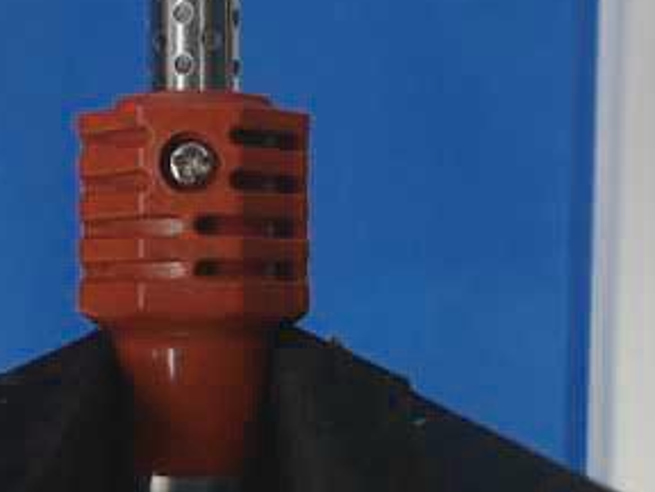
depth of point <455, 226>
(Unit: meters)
0.323 metres.
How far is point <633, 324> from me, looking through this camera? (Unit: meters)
0.333 metres.
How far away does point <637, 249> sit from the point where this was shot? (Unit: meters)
0.330 metres.
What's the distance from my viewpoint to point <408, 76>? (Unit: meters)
0.314 metres.
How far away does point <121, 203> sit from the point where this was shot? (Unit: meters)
0.149 metres.
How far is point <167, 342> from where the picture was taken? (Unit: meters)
0.147 metres.
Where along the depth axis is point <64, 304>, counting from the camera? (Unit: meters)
0.310 metres.
